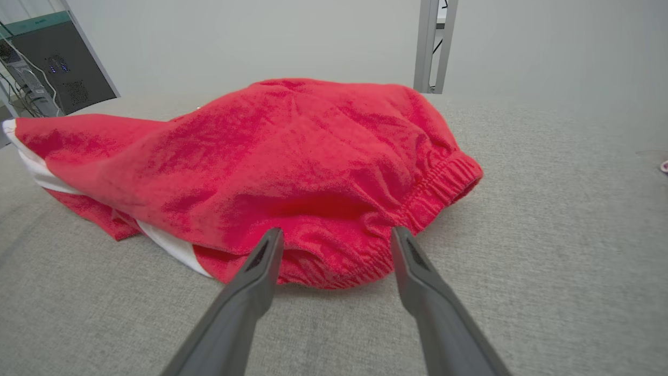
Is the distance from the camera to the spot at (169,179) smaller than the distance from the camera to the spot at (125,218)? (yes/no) yes
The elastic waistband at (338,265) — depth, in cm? 12
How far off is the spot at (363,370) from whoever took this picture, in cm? 11
